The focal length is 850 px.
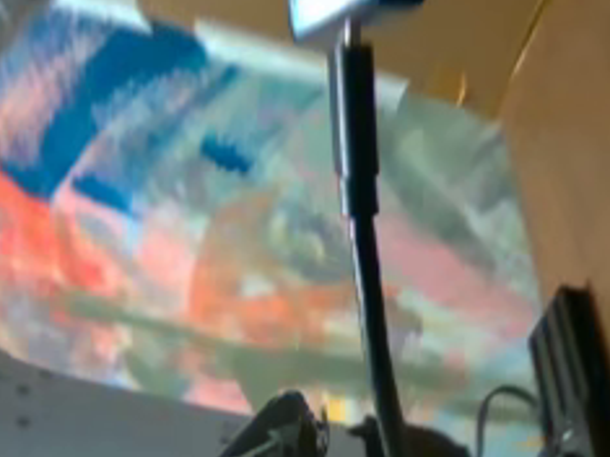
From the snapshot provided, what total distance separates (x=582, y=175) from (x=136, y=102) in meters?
0.50

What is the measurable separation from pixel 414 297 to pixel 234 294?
0.22 meters

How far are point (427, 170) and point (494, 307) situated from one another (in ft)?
0.73

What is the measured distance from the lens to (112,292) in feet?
3.61

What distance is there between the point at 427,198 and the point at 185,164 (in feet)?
0.90

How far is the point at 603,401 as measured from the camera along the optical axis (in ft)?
1.66

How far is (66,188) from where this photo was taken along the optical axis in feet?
3.31

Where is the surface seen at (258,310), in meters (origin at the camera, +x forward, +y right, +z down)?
(1.099, -0.052, 0.100)

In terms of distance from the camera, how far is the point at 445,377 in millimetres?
1143

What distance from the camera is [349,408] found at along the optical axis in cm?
120.2

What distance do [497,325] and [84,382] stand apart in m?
0.76

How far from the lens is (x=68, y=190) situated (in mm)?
1012

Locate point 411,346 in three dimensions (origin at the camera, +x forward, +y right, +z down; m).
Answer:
(1.114, 0.142, 0.153)

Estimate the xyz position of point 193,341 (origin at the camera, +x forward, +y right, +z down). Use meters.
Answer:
(1.143, -0.135, 0.141)

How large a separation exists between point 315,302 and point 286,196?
0.545ft

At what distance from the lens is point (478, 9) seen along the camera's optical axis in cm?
83.7

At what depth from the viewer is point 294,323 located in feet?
3.64

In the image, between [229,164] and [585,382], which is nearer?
[585,382]

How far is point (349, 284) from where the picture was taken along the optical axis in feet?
3.49
